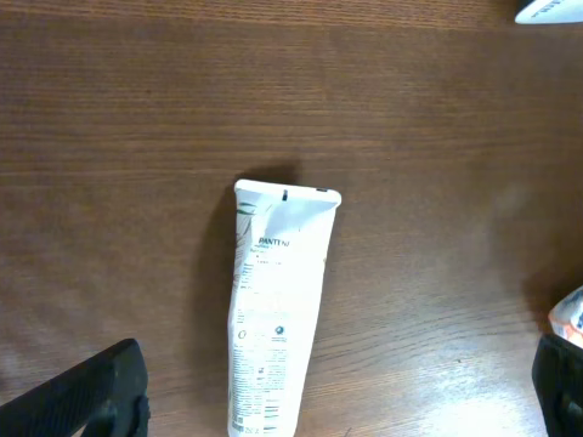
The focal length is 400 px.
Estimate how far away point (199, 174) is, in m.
0.28
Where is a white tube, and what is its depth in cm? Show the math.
Pixel: (286, 213)
Opposite edges: (231, 307), (317, 312)
Size in pixels = √((317 - 231)² + (312 - 307)²) = 86 px
Physical size ≈ 6.0 cm
Distance = focal length × physical size / size in pixels = 400 × 6.0 / 86 = 27.9 cm
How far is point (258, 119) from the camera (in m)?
0.28
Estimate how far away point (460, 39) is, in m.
0.31
